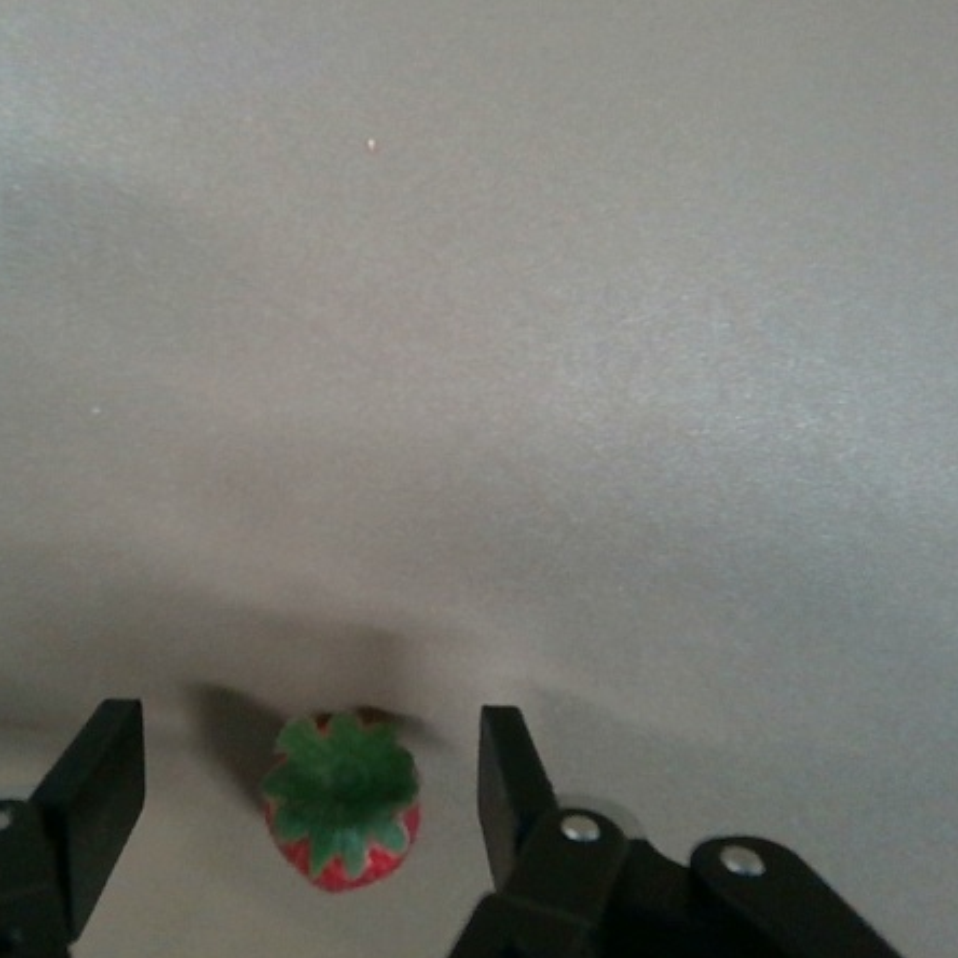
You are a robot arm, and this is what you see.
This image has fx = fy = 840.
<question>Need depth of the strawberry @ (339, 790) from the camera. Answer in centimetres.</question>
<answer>15.2 centimetres.</answer>
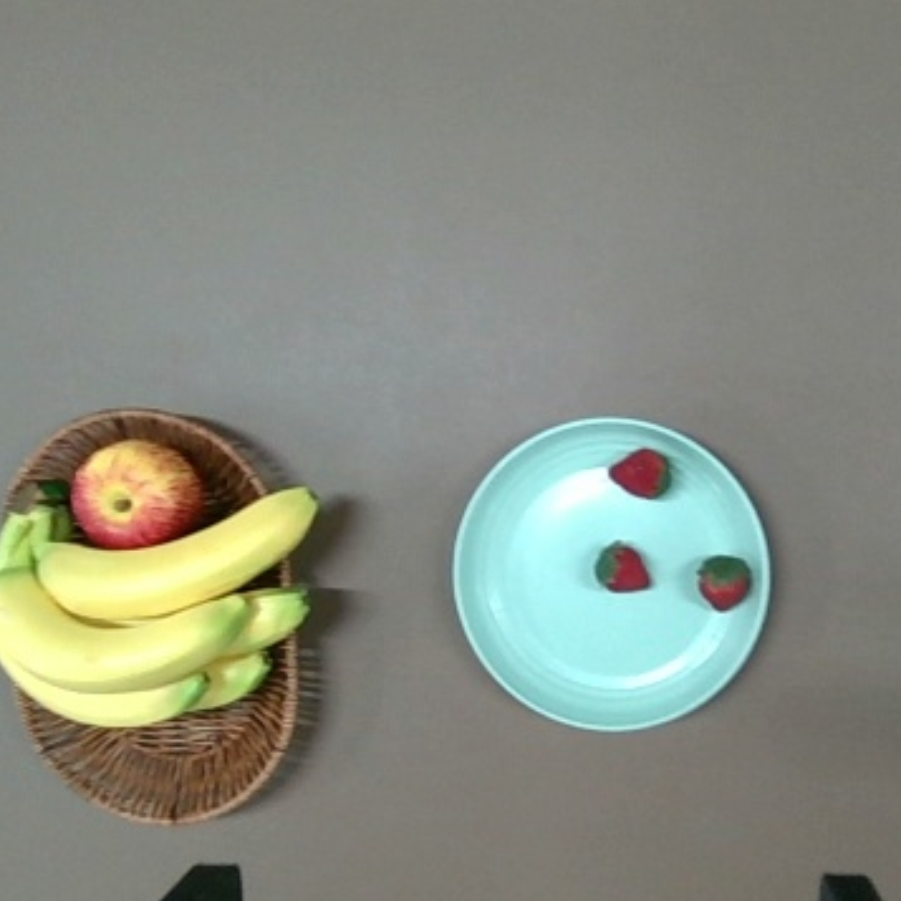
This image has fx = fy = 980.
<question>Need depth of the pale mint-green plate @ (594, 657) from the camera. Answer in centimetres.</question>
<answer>64.3 centimetres.</answer>
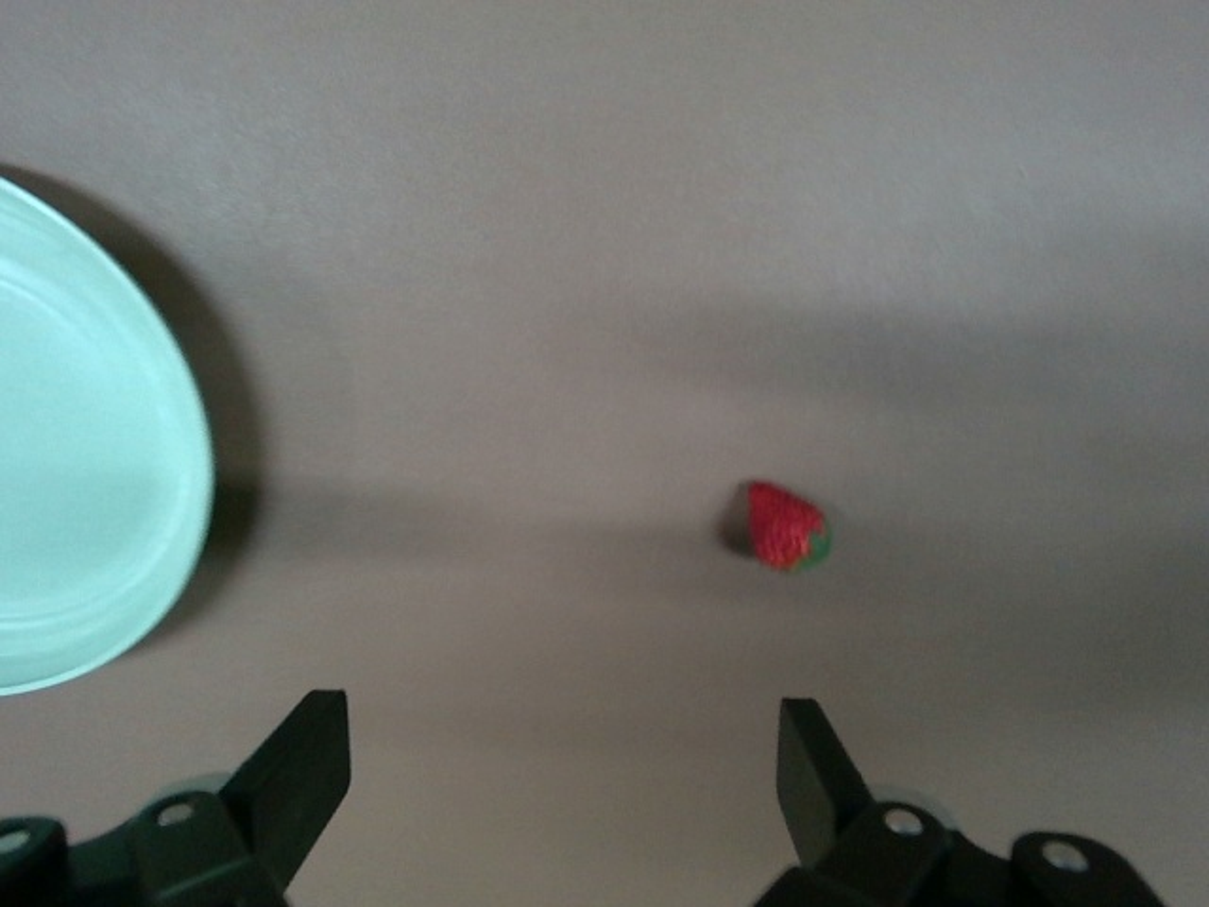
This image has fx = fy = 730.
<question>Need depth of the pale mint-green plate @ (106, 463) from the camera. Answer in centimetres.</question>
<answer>27.4 centimetres.</answer>
